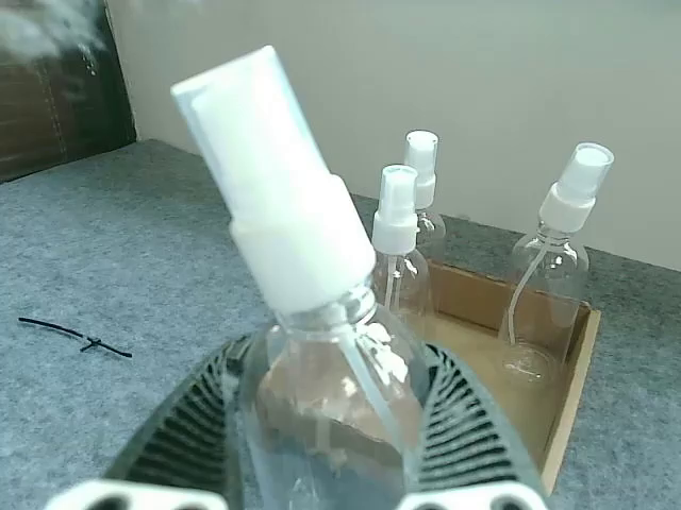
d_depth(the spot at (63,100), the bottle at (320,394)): 21.8 in.
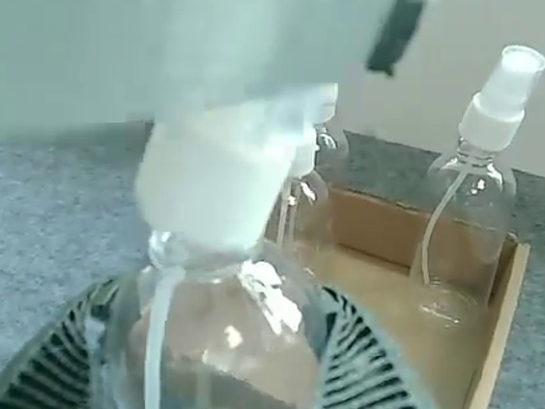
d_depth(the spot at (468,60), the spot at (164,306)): 13.1 in.
